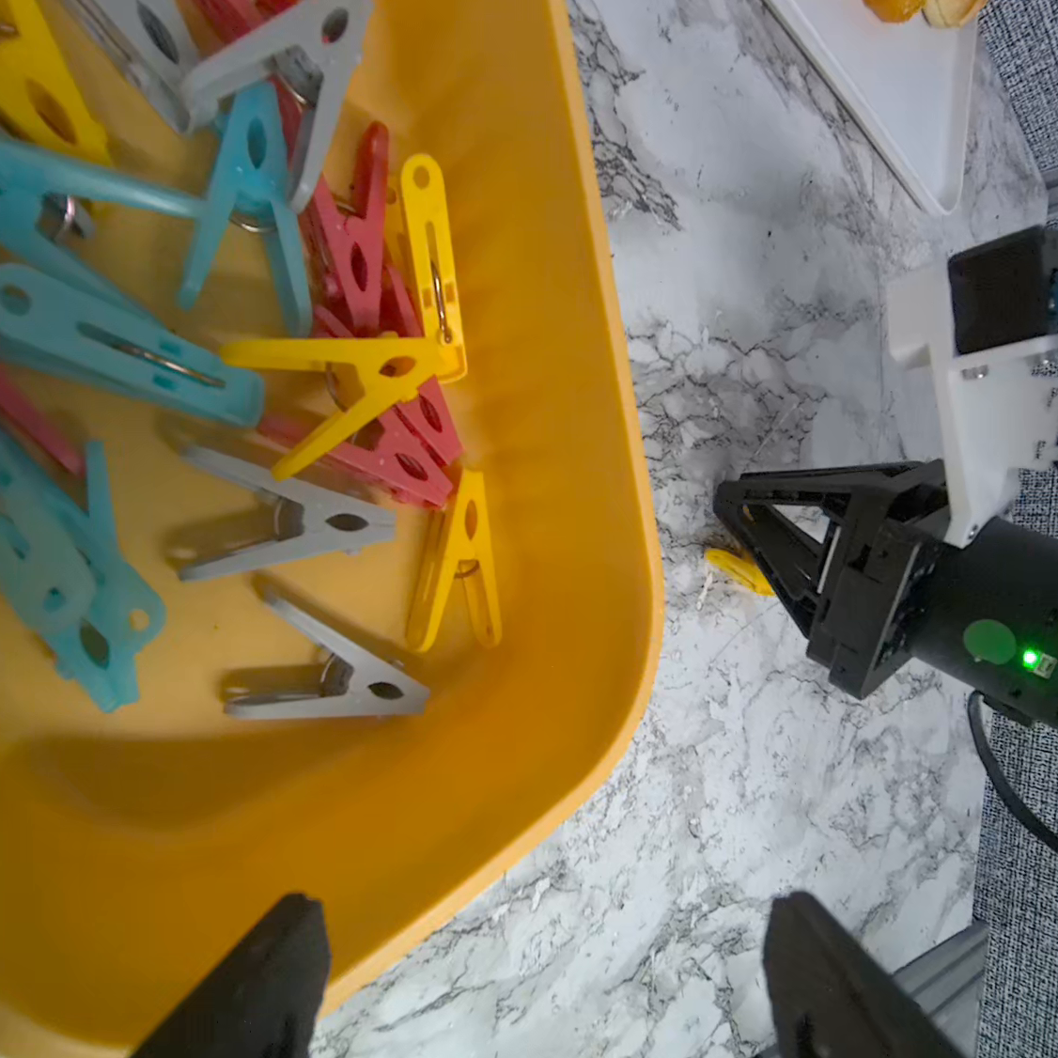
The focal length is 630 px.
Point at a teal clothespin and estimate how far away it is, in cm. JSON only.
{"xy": [42, 325], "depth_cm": 12.0}
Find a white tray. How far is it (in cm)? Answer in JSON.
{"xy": [894, 70], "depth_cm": 38.9}
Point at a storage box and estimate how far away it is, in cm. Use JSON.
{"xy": [61, 849], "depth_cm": 13.4}
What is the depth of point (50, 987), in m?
0.100
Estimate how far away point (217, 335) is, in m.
0.157
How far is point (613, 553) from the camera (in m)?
0.181
